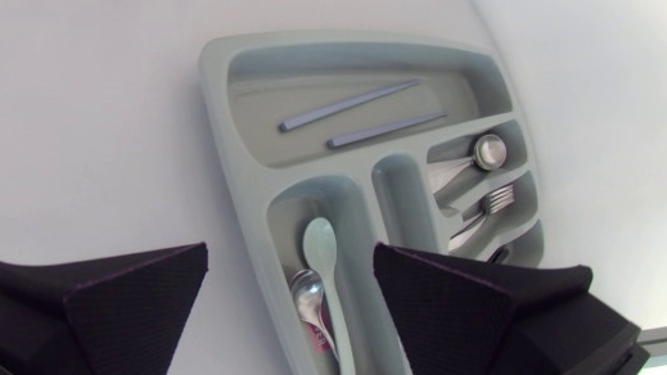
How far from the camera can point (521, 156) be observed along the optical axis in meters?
0.314

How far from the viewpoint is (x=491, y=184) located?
0.286 metres

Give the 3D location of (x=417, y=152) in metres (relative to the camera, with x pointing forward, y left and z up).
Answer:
(0.191, -0.057, 0.023)

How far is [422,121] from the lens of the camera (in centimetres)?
27.2

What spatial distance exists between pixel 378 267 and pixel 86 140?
0.164m

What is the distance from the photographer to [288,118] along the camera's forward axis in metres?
0.191

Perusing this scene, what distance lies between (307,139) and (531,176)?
11.58 inches

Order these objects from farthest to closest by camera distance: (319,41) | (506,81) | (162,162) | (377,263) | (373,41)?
(506,81) > (373,41) > (319,41) > (162,162) > (377,263)

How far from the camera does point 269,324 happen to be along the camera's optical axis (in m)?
0.164

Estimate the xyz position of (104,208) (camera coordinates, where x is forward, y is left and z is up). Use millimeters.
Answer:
(121, 121, -13)

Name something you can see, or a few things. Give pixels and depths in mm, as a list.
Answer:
- pale spoon (321, 267): 181 mm
- organizer (231, 152): 136 mm

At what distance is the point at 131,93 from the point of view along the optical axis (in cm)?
13.6

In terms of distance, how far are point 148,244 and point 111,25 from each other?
14.8 centimetres

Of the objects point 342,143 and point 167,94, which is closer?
point 167,94

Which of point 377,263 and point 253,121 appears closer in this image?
point 377,263

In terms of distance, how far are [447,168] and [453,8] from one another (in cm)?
33.9

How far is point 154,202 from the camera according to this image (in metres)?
0.139

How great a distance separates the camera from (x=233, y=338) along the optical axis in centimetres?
15.0
